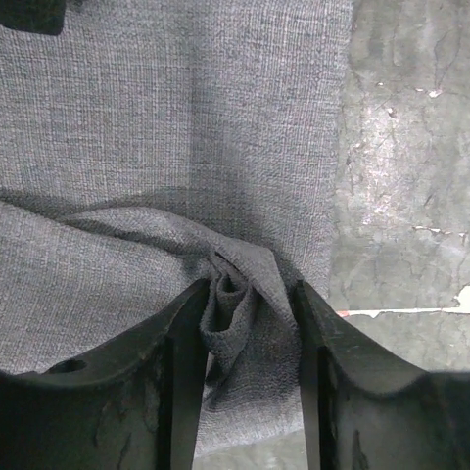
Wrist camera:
A hand reaching in from which edge of the photo is more likely to knock the cloth at column 96, row 164, left or right?
A. left
B. right
Answer:
A
If you cut the picture in two and binned the half without the part of the cloth at column 96, row 164, which half, right or left, did you bin?
A. right
B. left
Answer:
A
